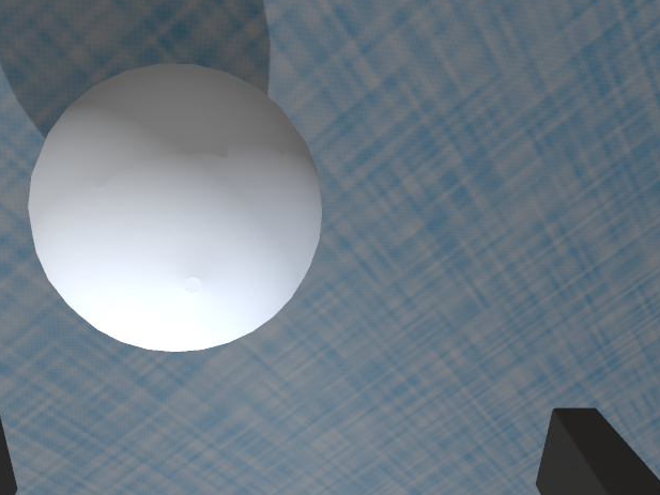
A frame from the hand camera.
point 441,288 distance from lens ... 0.218 m
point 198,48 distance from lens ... 0.154 m
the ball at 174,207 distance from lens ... 0.106 m
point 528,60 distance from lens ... 0.183 m
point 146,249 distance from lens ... 0.107 m
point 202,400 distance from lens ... 0.213 m
